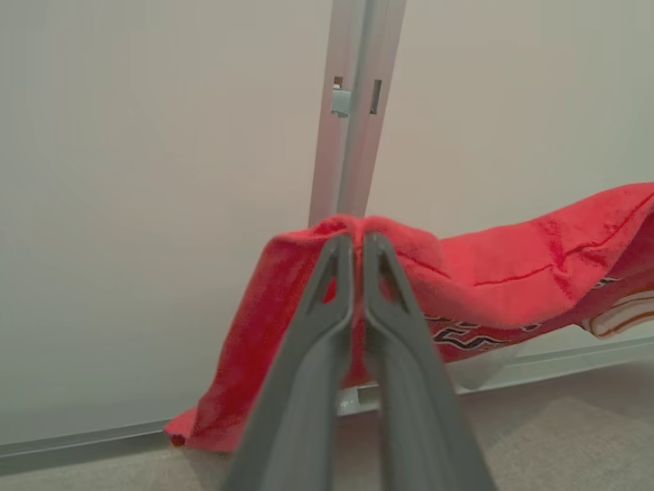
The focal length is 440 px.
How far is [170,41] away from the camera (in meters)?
0.356

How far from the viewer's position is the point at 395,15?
1.303ft

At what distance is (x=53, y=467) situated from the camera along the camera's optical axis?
19.6 cm

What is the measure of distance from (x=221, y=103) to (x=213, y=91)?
0.012 metres

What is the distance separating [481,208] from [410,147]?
0.449 feet

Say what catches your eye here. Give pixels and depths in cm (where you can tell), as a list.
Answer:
- aluminium post (362, 49): 40.4 cm
- base rail (36, 447)
- garment (559, 266)

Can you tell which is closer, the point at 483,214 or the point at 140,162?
the point at 140,162

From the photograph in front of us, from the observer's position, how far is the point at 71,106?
1.194 ft

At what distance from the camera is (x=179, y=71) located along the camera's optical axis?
0.371m

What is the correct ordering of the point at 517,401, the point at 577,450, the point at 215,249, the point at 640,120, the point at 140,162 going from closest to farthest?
the point at 577,450, the point at 517,401, the point at 140,162, the point at 215,249, the point at 640,120

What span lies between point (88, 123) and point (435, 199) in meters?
0.369

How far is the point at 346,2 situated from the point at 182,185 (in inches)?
8.90

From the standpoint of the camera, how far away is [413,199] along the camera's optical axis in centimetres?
51.6

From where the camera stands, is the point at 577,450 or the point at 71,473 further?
the point at 577,450

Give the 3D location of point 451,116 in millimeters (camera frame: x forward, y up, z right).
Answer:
(469, 141, 136)

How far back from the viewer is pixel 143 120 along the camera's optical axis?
1.261 ft

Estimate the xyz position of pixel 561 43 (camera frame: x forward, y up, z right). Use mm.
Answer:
(454, 219, 254)

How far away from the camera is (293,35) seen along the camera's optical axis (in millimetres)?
378
